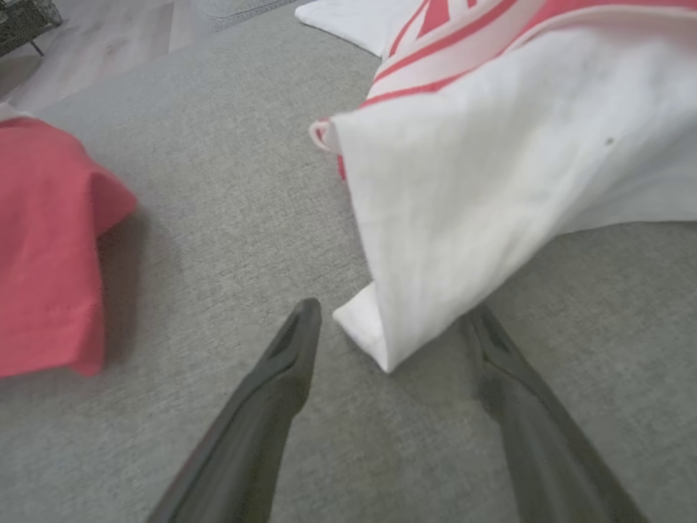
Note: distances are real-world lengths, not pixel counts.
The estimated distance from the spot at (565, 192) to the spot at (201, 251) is 12 centimetres.
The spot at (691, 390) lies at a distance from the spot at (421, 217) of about 9 centimetres.
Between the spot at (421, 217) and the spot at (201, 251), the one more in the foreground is the spot at (421, 217).
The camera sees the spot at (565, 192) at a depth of 8 centimetres.
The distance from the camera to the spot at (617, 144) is 8 centimetres.
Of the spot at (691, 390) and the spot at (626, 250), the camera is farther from the spot at (626, 250).
